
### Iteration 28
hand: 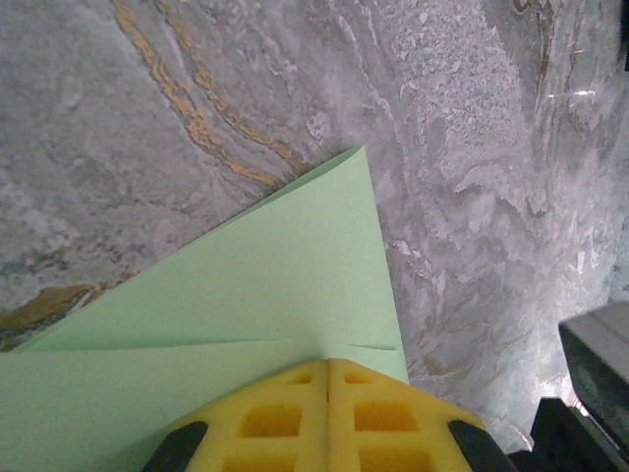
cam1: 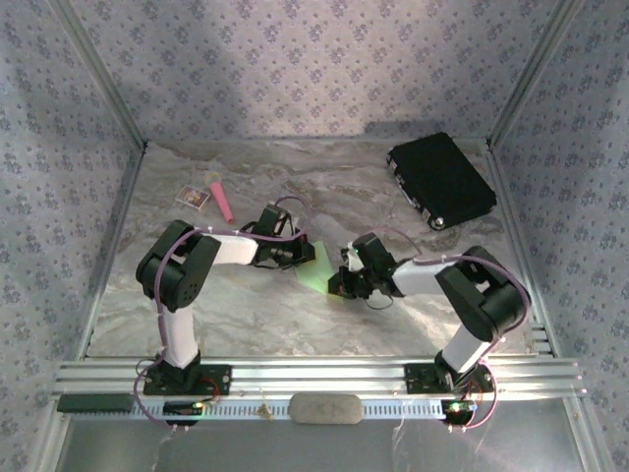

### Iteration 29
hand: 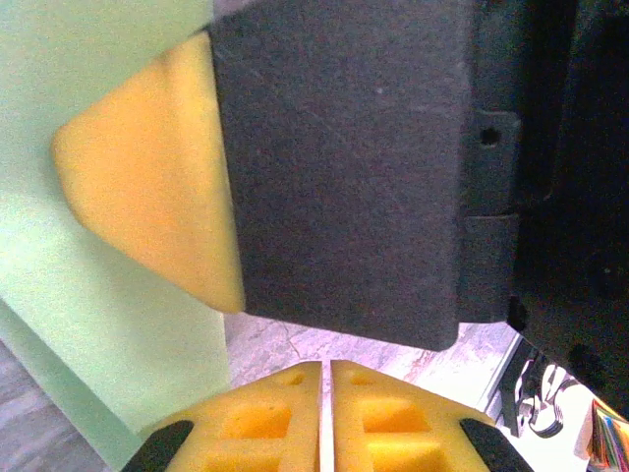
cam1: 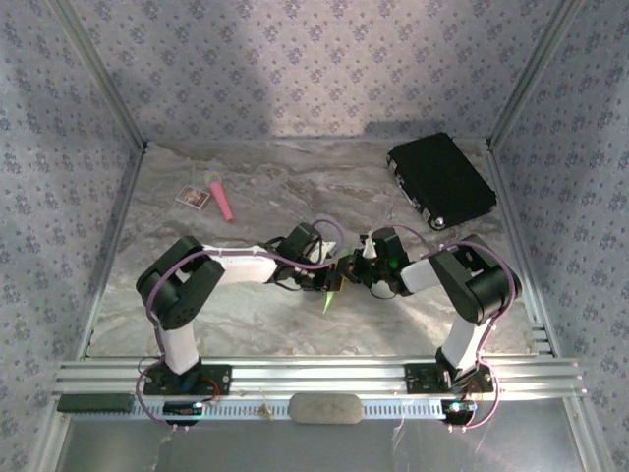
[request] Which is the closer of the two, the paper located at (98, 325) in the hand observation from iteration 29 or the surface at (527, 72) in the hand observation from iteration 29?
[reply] The surface at (527, 72) in the hand observation from iteration 29
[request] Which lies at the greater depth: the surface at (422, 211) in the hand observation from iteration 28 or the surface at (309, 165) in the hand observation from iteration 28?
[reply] The surface at (422, 211) in the hand observation from iteration 28
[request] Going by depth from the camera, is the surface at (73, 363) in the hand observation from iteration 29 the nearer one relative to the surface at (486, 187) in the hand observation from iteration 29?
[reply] No
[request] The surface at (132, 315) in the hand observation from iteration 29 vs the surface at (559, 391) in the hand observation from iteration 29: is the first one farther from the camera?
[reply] No
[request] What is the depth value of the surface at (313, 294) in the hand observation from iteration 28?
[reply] About 0.086 m
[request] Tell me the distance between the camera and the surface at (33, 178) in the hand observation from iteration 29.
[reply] About 0.068 m
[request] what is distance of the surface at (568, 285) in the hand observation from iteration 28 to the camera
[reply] About 0.304 m
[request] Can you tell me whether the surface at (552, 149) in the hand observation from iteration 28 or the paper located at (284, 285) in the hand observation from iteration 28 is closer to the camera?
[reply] The paper located at (284, 285) in the hand observation from iteration 28
